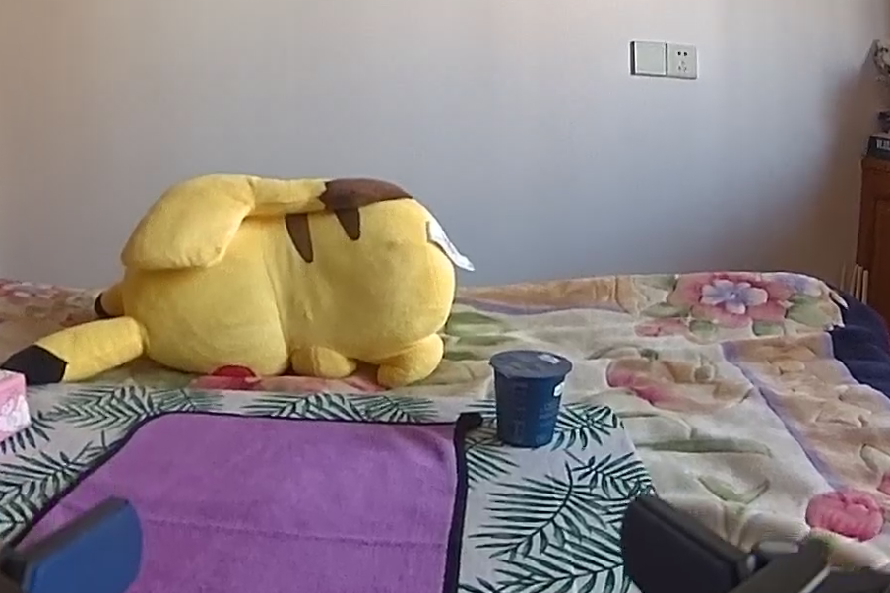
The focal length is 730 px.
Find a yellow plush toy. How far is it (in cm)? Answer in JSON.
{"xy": [323, 279], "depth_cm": 76.6}
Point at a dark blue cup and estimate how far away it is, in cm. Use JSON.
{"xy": [531, 376], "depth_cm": 55.7}
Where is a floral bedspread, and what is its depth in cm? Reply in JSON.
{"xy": [733, 399], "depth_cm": 69.6}
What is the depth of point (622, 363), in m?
0.783
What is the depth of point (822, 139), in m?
1.553
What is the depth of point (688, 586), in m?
0.101
